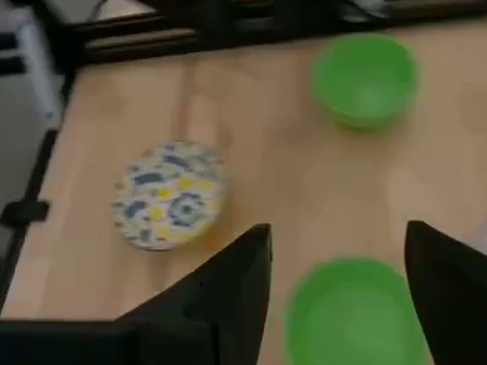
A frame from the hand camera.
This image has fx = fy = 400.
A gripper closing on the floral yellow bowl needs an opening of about 0.11 meters.
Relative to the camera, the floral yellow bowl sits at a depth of 0.45 meters.
